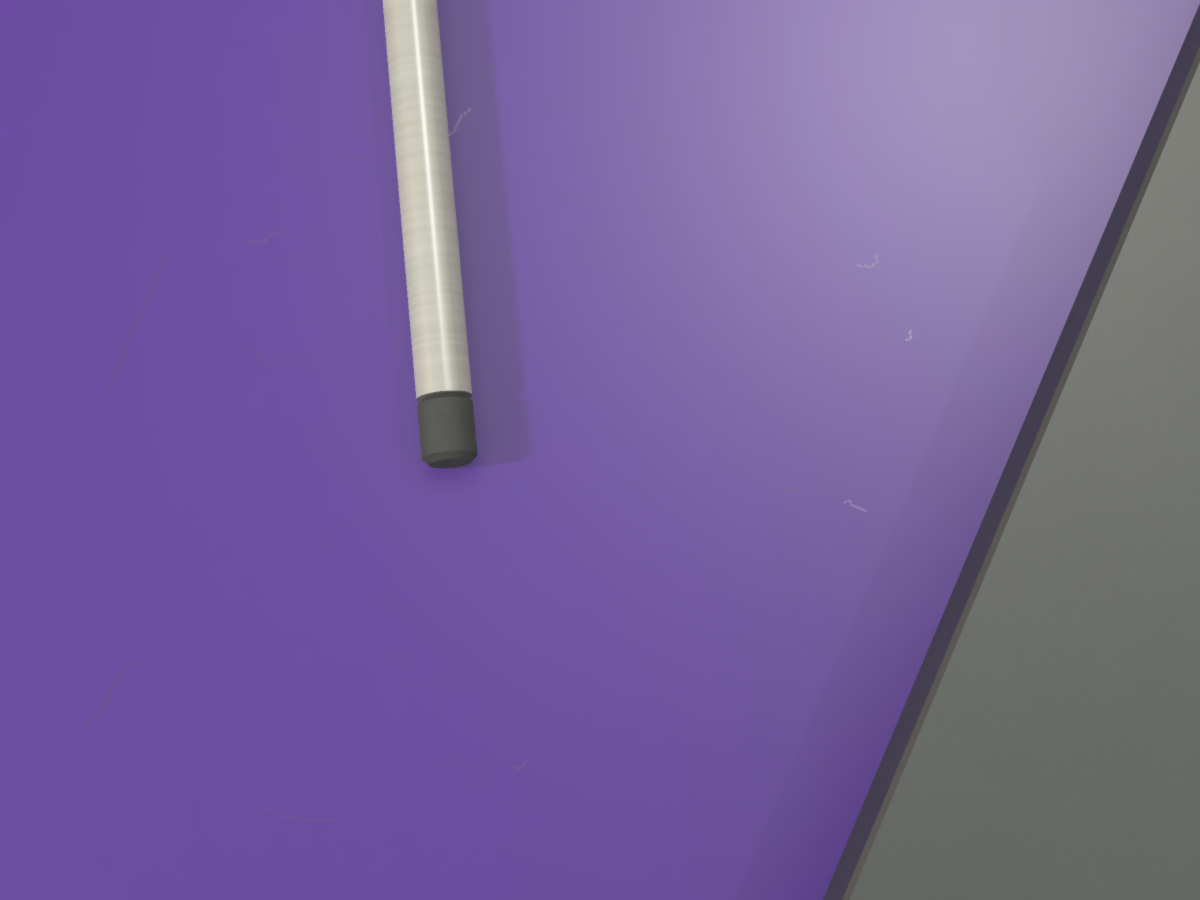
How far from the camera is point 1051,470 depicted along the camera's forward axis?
0.31 metres

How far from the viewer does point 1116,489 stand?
31.4 centimetres

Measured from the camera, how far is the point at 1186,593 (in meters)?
0.31

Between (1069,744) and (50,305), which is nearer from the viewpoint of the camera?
(1069,744)

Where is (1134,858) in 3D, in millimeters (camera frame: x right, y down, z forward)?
(70, 54, 303)

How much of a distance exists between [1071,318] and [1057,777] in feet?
0.24

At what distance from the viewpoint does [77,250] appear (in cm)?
35.3

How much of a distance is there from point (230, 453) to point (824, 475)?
8.9 cm

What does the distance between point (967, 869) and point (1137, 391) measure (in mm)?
69

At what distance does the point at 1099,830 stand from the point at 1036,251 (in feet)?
0.31

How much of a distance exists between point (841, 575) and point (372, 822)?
0.255 ft

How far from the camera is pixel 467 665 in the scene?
340 mm

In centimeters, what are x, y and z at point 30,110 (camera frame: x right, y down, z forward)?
(-8.8, -5.3, 35.8)

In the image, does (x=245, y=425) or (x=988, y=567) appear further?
(x=245, y=425)

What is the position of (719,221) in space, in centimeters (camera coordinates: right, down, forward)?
(1.8, -3.5, 35.5)

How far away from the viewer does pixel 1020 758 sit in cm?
30.6

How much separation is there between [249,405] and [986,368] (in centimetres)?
11.1

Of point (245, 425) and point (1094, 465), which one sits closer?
point (1094, 465)

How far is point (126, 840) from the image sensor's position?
1.096 ft

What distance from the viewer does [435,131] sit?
1.147ft

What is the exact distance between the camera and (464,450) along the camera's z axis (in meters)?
0.34
